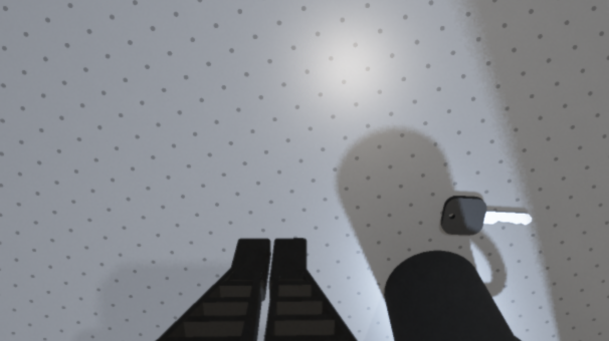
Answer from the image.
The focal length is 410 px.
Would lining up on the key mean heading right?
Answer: Yes
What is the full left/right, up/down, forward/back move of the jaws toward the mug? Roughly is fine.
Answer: 86 mm right, 98 mm down, 65 mm forward
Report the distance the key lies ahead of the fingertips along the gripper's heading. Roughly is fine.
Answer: 122 mm
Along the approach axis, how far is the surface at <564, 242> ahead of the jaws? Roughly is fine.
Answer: 124 mm
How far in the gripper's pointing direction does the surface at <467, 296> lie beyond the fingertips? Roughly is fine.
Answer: 82 mm
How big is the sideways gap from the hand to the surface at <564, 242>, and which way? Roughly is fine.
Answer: 181 mm right
